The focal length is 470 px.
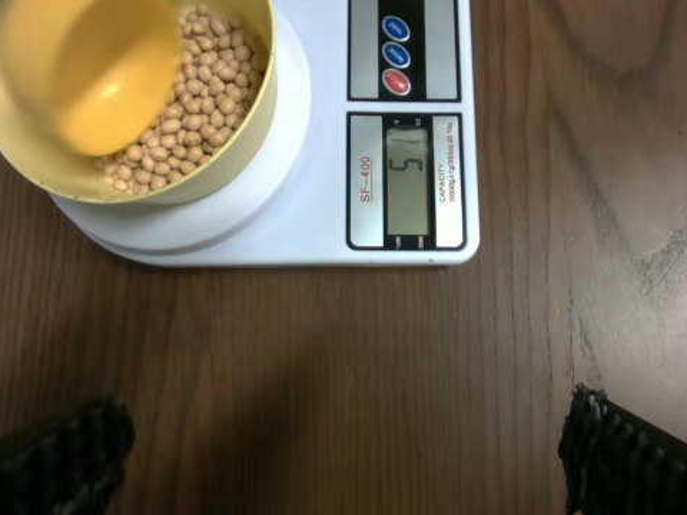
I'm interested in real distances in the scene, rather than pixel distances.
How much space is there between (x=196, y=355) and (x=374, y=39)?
0.592 feet

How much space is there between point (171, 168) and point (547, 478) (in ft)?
0.69

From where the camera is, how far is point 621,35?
235mm

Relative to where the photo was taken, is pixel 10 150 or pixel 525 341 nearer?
pixel 10 150

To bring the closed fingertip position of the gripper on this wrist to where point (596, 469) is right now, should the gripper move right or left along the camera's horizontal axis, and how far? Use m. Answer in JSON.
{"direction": "right", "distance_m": 0.047}

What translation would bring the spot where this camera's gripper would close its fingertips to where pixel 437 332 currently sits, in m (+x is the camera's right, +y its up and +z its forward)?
(0.043, -0.001, 0.121)

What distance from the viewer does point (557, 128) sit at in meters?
0.23

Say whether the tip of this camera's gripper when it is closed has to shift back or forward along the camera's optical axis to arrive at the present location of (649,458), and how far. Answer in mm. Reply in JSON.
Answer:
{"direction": "back", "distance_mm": 23}

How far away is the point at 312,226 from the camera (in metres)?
0.21

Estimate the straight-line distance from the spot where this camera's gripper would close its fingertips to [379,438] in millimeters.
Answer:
125

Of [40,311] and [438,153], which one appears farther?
[40,311]

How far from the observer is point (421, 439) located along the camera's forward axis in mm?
208

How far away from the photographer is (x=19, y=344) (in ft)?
0.81

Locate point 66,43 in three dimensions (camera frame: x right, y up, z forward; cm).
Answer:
(-11.2, 8.6, 18.8)

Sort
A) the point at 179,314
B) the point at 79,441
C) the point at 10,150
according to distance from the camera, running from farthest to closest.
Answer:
the point at 179,314
the point at 10,150
the point at 79,441

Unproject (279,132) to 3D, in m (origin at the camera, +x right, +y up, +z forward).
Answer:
(-0.028, 0.055, 0.205)

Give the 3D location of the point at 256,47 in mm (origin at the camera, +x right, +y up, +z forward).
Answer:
(-37, 91, 201)

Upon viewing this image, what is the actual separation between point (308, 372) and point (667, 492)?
16.6cm

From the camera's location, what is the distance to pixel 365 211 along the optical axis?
214 millimetres

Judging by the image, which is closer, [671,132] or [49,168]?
[49,168]

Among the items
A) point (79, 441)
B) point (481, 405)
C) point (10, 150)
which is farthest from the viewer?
point (481, 405)

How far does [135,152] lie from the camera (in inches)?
7.81

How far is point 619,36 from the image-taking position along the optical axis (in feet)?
0.77

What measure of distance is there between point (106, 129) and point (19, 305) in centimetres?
12.4

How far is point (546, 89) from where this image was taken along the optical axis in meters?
0.23

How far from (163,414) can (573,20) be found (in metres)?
0.29

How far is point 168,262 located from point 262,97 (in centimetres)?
10.2
